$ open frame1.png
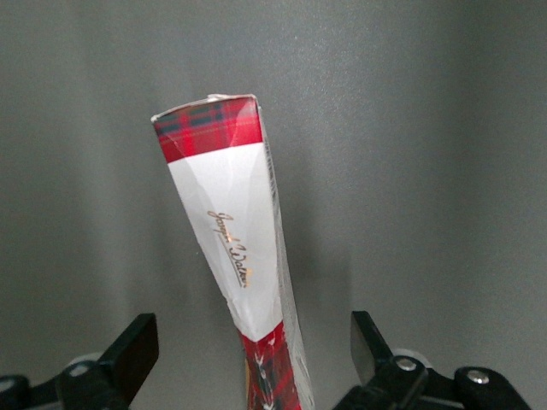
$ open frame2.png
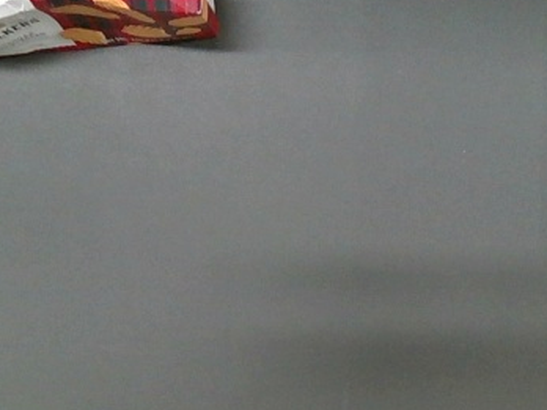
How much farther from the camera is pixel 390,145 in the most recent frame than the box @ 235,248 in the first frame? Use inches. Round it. 17
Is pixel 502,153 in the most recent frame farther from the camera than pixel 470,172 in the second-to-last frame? Yes
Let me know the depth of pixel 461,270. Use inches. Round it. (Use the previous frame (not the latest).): 10
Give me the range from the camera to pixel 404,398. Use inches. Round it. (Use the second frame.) 23
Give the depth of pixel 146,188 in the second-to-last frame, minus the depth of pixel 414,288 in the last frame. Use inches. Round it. -13
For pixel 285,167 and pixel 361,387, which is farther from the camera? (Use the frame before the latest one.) pixel 285,167
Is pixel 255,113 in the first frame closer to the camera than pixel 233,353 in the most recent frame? Yes
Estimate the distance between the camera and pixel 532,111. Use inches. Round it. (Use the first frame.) 9
